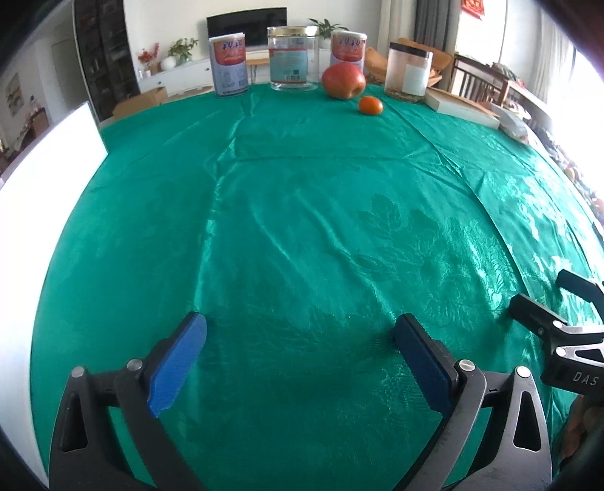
The distance between the camera and the spot at pixel column 187, row 357 comes out to 3.4 inches.
From the camera, the spot at pixel column 434, row 221 is more distant than the spot at pixel column 232, row 435 by 3.0 inches.
The camera is separated from the spot at pixel column 152, row 421 by 1.6 inches.
The photo places the spot at pixel column 393, row 343 at a depth of 4.1 inches.
The direct distance between the spot at pixel column 354, row 54 and the spot at pixel column 152, row 421 works out to 18.5 inches.
The spot at pixel column 354, row 54 lies at roughly 11.2 inches from the camera.
The spot at pixel column 344, row 105 appears at a camera distance of 11.4 inches.
